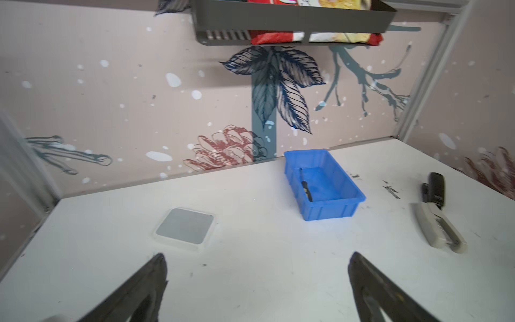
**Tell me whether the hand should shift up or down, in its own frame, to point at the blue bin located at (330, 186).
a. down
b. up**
a

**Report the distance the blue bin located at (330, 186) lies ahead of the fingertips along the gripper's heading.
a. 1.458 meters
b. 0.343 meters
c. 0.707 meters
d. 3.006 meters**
b

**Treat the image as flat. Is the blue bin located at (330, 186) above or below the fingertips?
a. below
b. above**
b

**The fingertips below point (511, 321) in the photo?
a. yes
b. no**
b

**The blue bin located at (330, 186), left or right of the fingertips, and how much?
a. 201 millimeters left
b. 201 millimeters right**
b

